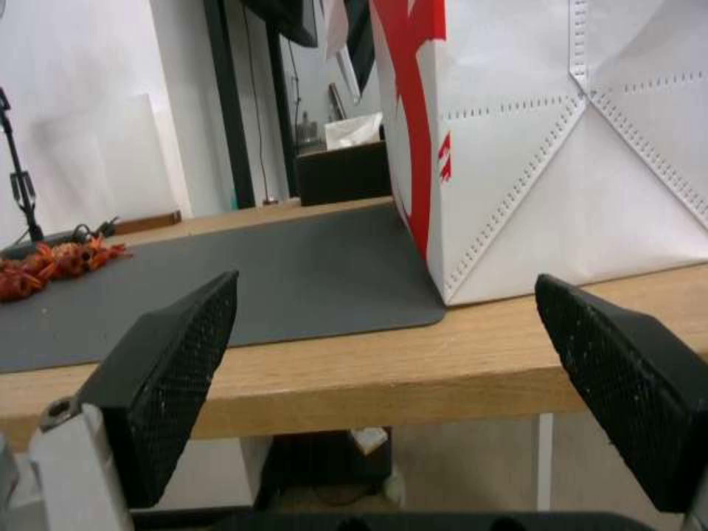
### Not the pixel distance, the real one: how far is the point at (144, 433) from the point at (198, 484)?
A) 740 mm
B) 1267 mm
B

### distance from camera to the point at (651, 68)?
A) 441 mm
B) 906 mm
C) 215 mm
C

### Distance from camera: which is greater, the point at (60, 90) or the point at (425, 154)?
A) the point at (425, 154)
B) the point at (60, 90)
B

### Which is closest to the camera between the point at (405, 203) and the point at (638, 445)?
A) the point at (405, 203)
B) the point at (638, 445)
B

### Compare the depth of the point at (144, 433) and the point at (198, 484); which is closer to the camera?
A) the point at (144, 433)
B) the point at (198, 484)
A

### Straight-line distance, the point at (425, 154) to the point at (60, 90)?
A) 3825 mm
B) 521 mm
C) 1968 mm
D) 1013 mm
D

### What's the 3D distance the point at (651, 68) to the point at (405, 203)?
A) 340 mm
B) 183 mm
B

